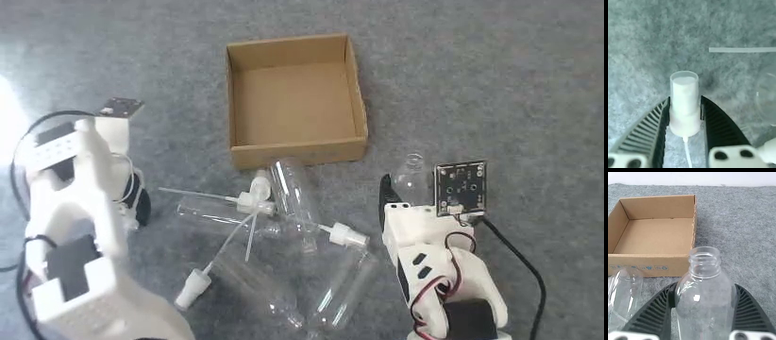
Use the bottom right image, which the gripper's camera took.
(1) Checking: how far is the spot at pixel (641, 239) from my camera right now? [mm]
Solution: Around 352 mm.
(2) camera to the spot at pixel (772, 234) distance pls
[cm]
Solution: Roughly 31.7 cm from the viewpoint.
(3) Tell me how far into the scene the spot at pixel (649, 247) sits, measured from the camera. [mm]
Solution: I'd estimate 335 mm.
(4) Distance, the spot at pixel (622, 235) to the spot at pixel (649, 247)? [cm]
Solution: 8.4 cm
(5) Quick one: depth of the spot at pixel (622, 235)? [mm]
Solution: The camera is 370 mm from the spot at pixel (622, 235).
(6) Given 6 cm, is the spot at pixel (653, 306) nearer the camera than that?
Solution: No
